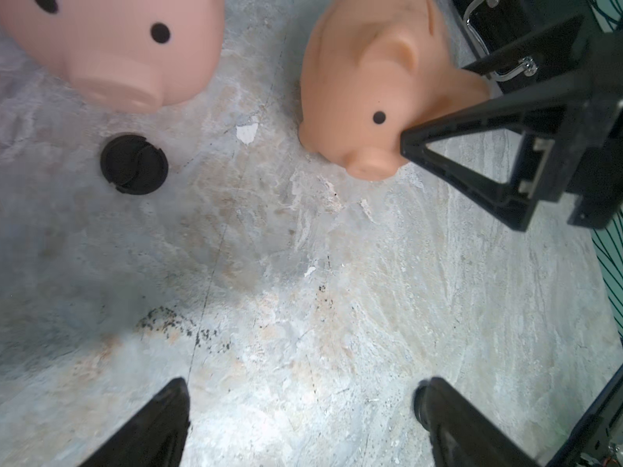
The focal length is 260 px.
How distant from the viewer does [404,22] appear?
0.490 feet

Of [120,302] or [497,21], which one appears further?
[497,21]

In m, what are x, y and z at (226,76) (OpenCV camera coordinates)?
(-0.066, -0.114, 0.205)

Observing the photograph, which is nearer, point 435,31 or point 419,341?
point 435,31

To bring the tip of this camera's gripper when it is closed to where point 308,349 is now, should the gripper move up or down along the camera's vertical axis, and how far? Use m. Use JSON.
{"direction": "down", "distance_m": 0.032}

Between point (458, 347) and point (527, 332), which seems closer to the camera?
point (458, 347)

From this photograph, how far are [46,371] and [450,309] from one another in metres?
0.321

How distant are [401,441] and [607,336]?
445 millimetres

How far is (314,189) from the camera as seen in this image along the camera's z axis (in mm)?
225

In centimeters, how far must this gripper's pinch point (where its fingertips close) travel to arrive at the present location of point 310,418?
12.6

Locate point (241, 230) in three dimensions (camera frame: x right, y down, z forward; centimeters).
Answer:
(-5.2, -0.2, 19.2)

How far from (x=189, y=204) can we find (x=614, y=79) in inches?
8.56

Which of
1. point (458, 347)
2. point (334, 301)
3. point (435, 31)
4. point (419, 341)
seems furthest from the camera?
point (458, 347)

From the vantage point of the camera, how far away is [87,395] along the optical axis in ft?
0.462

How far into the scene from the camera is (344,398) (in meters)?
0.208

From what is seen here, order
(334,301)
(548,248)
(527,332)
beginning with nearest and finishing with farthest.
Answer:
1. (334,301)
2. (527,332)
3. (548,248)

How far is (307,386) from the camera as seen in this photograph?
19.6 centimetres

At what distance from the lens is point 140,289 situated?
0.159 metres

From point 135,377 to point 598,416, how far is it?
1.908ft

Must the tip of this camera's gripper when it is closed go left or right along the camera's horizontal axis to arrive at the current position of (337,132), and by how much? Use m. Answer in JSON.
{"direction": "right", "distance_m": 0.019}

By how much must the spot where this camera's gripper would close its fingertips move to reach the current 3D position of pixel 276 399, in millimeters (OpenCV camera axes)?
(-23, 59, 91)

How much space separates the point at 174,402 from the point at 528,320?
41.3 cm

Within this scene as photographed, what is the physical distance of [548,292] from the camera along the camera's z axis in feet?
1.209

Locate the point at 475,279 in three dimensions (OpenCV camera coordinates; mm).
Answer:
(187, 50, 302)

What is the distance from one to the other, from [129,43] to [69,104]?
0.283ft

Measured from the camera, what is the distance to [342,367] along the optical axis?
0.212m

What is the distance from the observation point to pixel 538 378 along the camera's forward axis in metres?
0.328
